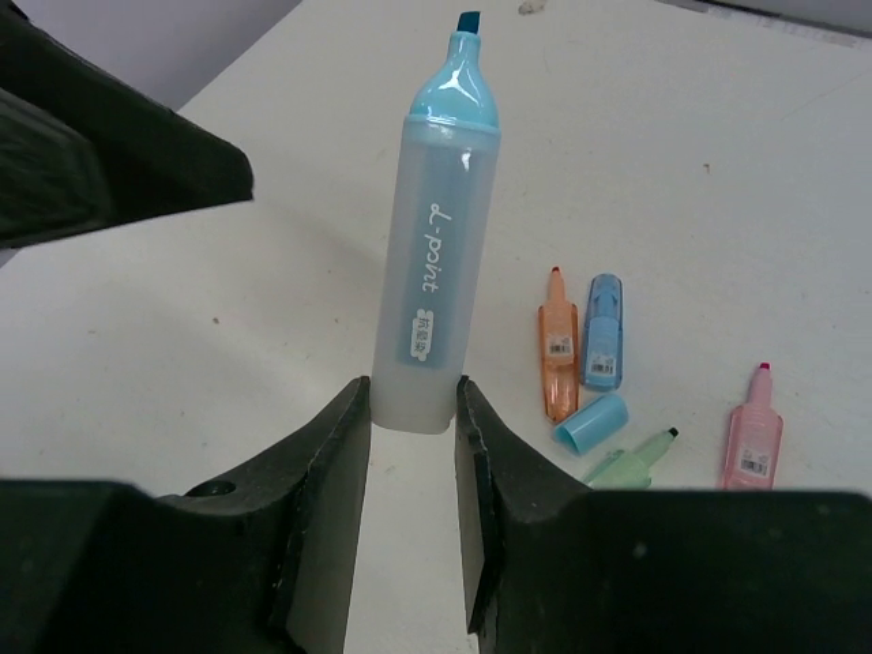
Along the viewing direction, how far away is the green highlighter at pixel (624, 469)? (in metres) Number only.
0.312

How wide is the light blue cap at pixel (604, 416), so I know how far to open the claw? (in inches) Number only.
0.8

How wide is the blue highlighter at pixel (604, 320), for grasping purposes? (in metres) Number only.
0.024

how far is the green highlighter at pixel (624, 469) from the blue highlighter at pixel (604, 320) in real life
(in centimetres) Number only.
9.8

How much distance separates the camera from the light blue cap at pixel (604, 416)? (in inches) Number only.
12.7

